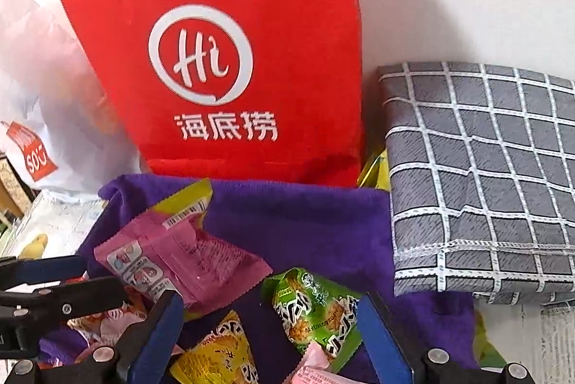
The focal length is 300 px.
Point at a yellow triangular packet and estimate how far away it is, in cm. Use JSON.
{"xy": [226, 372], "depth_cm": 14.9}
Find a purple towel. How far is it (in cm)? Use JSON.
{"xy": [313, 213], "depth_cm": 25.5}
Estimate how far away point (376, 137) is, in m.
0.26
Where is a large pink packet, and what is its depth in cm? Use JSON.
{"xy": [187, 256], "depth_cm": 19.7}
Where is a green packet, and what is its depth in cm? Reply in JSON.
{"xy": [313, 314], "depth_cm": 17.3}
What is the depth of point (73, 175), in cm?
29.7
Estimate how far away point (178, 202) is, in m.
0.21
